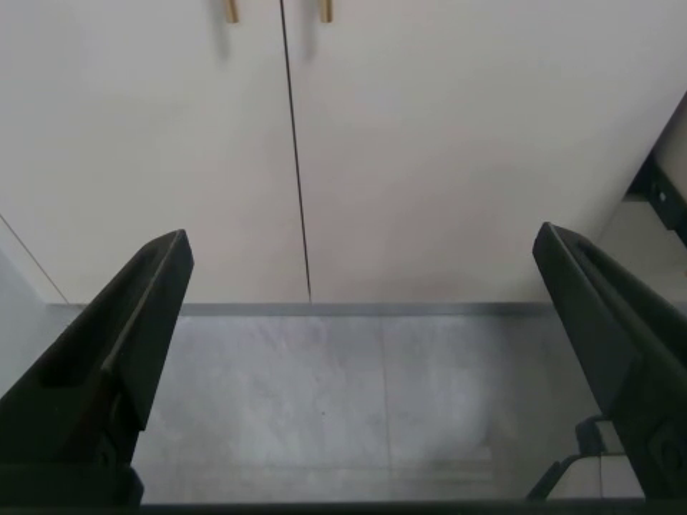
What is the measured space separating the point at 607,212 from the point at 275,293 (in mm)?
467

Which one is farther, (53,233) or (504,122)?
(53,233)

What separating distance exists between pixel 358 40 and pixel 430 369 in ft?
1.723

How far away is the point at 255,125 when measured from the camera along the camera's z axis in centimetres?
49.4

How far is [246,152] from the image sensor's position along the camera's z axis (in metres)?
0.518

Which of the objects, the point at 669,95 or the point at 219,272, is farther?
the point at 219,272

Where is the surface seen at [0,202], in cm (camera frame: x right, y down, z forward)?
(-42.0, -6.8, 55.9)

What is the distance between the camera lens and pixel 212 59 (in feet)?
1.442

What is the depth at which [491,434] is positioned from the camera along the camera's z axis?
0.699m

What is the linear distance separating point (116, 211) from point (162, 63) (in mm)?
217

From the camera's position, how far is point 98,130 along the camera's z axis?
492 millimetres

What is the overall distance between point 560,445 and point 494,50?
55.9 cm

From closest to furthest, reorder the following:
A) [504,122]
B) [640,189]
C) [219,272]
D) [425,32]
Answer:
[425,32] → [504,122] → [640,189] → [219,272]

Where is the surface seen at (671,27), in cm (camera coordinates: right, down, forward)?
(29.8, -20.9, 43.3)

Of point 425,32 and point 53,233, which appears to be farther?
point 53,233

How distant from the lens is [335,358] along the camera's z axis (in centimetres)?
77.9

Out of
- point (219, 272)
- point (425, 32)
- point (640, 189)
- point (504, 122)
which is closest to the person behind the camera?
point (425, 32)

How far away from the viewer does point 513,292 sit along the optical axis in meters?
0.726

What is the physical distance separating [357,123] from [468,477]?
1.657 feet

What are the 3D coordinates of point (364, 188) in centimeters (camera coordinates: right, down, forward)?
(2.4, -8.3, 56.3)

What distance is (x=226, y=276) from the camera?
67.8 cm

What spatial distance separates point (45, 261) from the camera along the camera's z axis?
0.640 m

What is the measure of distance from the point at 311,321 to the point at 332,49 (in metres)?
0.498
